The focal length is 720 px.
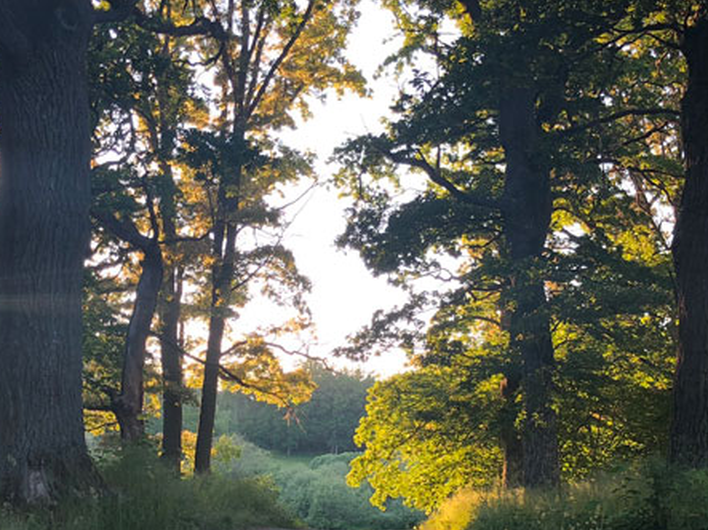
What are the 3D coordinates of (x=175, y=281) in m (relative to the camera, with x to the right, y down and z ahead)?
(-5.17, 0.55, 20.97)

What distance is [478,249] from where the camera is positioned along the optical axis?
714 inches

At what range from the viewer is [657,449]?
46.6 feet

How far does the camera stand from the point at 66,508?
878cm

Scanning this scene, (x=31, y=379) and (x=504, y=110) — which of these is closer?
(x=31, y=379)

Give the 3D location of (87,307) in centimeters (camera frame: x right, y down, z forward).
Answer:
(-657, 109, 1780)

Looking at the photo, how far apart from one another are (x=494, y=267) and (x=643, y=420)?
4666mm

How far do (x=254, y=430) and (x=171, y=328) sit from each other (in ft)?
191

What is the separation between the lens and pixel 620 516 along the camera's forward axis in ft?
22.1

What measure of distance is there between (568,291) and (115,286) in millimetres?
12331

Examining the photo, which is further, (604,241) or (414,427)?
(414,427)

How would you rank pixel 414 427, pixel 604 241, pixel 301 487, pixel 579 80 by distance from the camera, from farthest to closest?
pixel 301 487, pixel 414 427, pixel 604 241, pixel 579 80

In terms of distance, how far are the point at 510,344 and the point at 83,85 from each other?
31.0 ft

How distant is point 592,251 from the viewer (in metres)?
15.0

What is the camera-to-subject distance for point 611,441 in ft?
57.5

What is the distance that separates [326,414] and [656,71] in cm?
6520

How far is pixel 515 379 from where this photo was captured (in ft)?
52.7

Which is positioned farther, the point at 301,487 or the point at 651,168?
the point at 301,487

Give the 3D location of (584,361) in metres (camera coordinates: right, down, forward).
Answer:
(4.69, 2.01, 14.63)

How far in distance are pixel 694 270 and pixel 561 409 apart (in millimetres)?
5960

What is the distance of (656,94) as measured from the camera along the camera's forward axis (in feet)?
53.9

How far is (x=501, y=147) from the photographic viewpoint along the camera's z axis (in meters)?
17.1

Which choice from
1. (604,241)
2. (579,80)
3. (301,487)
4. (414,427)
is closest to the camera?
(579,80)
